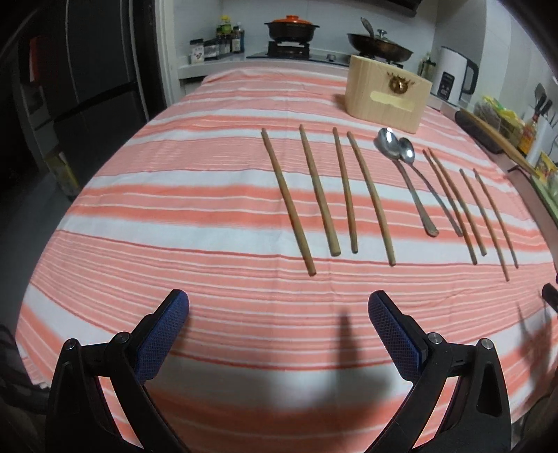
In this image, the depth of the point at [256, 252] is roughly 16.5 cm.
The picture puts the point at [365, 195] at a depth of 21.3 cm.
Of the point at [358, 404] and the point at [439, 320], nearest the camera position is the point at [358, 404].
The point at [113, 267] and the point at [304, 228] are 17.4 cm apart.
The z-distance from the camera to the point at [304, 228] is 18.2 cm.
